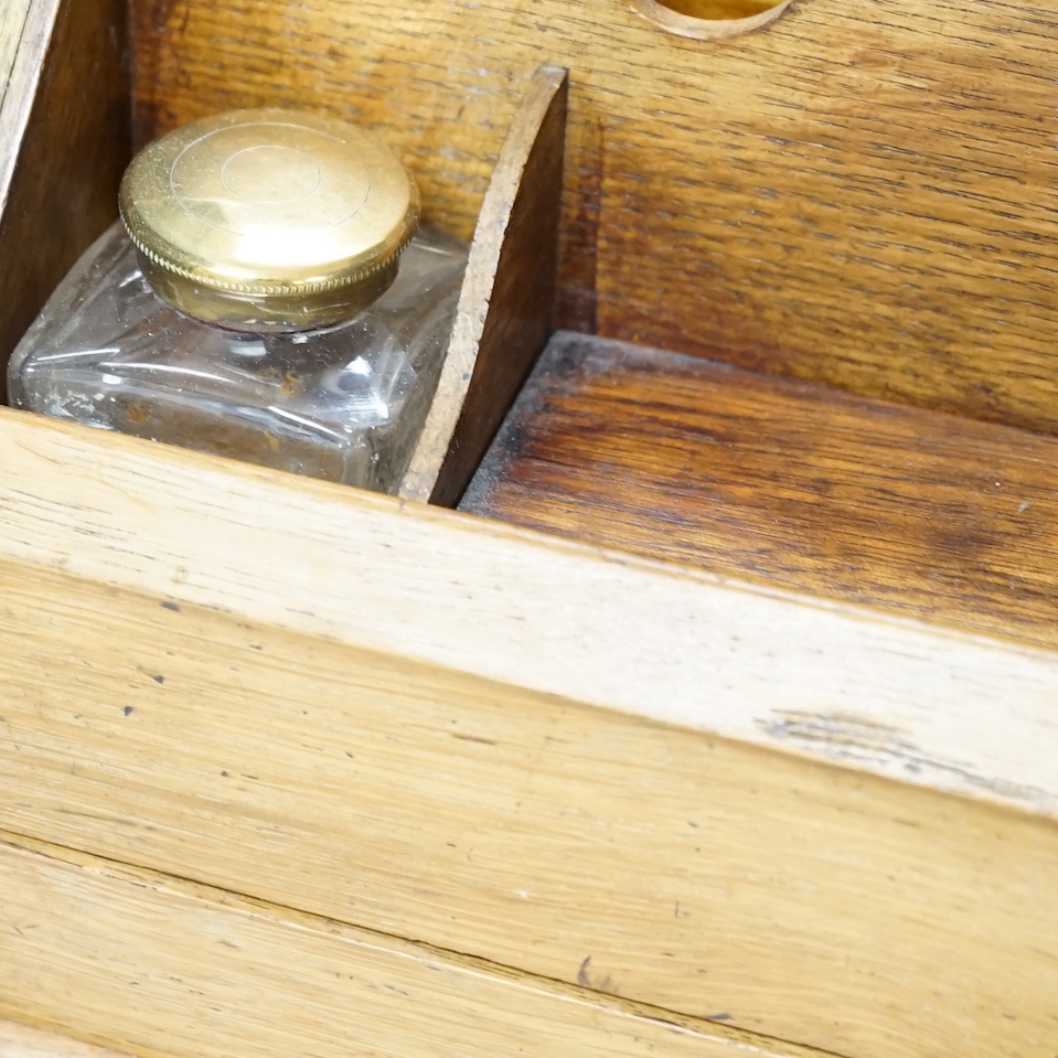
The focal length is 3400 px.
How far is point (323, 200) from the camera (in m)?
0.45
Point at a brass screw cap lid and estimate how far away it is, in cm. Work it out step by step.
Location: (268, 218)
Edges: (119, 211), (415, 223)
Apparent size = √((415 − 119)² + (223 − 211)²) = 296 px
True size ≈ 3.9 cm
Distance from the camera = focal length × true size / apparent size = 3400 × 3.9 / 296 = 44.8 cm
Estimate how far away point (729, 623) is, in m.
0.41
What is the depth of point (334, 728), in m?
0.42
